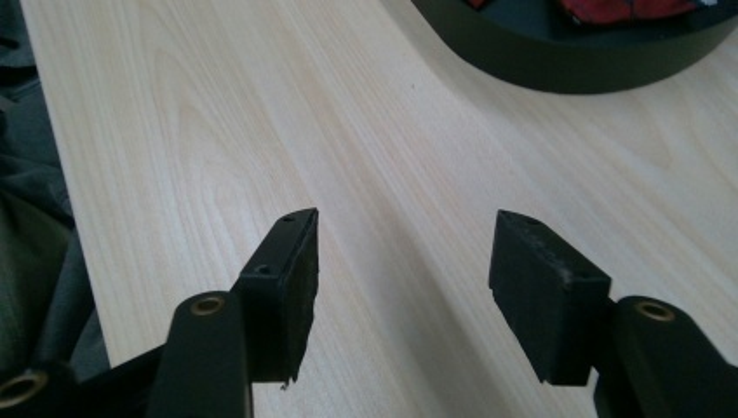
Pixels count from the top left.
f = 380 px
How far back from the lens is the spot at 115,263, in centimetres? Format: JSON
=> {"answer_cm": 17.3}
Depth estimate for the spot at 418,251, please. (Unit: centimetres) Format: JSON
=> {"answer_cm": 15.5}
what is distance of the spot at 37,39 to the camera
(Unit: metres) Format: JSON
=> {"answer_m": 0.227}
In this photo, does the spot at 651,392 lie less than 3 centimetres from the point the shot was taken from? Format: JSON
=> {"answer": false}
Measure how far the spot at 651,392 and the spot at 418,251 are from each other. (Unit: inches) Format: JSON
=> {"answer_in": 4.2}
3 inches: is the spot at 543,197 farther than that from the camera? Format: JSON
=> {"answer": true}
